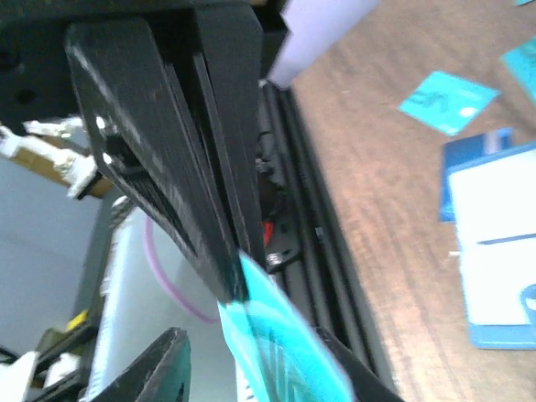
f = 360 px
Suppose a tracker confused the two and placed the blue card at [447, 101] at the teal credit card at [302, 389]'s location. In the image, is its error toward the right or left? Answer in JSON.
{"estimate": "left"}

Imagine walking toward the camera from a point far beyond both objects along its line of sight. Which would you reach second, the blue card at [447, 101] or the teal credit card at [302, 389]? Answer in JSON.
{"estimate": "the teal credit card"}

Which way, left or right in the camera view, would the blue card at [447, 101] need to slide to close the horizontal gap with the teal credit card at [302, 389]? Answer in JSON.
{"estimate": "left"}

If a depth cutoff kept only the closer of the blue card at [447, 101] and the teal credit card at [302, 389], would the blue card at [447, 101] be cut out? Answer in JSON.
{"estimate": "yes"}

